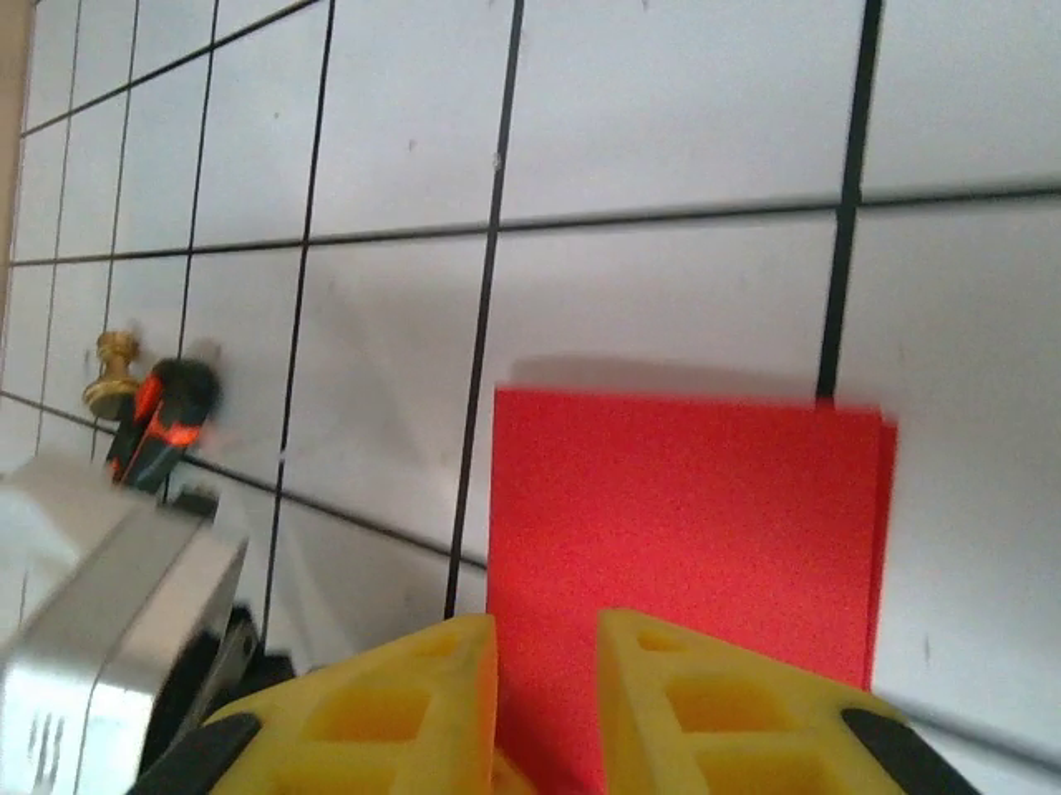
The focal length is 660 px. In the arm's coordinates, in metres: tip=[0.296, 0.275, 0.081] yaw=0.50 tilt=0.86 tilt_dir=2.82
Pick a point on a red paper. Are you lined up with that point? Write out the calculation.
Red paper: pixel (726, 520)
Where the gripper would land if lowered straight down: (734, 584)
Error right in the image ≈ -0.001 m
Error up in the image ≈ 0.014 m
Image right, in the arm's axes = (cos(yaw), sin(yaw)) = (cos(0.50), sin(0.50)) = (0.878, 0.479)
Image up, in the arm's axes = (-sin(yaw), cos(yaw)) = (-0.479, 0.878)
Move = error right × image right + error up × image up = -0.001 × (0.878, 0.479) + 0.014 × (-0.479, 0.878) = (-0.008, 0.012) m
Goal = tip + move = (0.296, 0.275) + (-0.008, 0.012) = (0.288, 0.287) m
Length of the move = √((-0.008)² + 0.012²) = 0.014 m
Lined up (within 0.02 m)? 0.014 < 0.02, so yes
